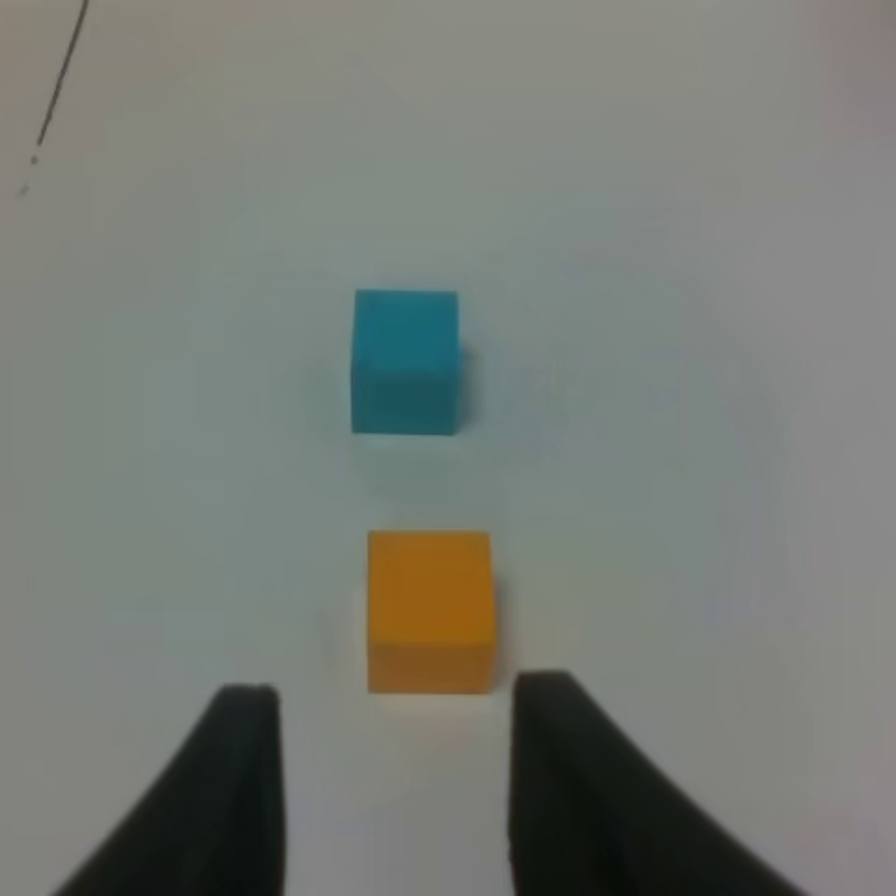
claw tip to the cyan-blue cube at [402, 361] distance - 29.5 cm.
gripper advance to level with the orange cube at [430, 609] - 20.4 cm.
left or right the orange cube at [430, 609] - Right.
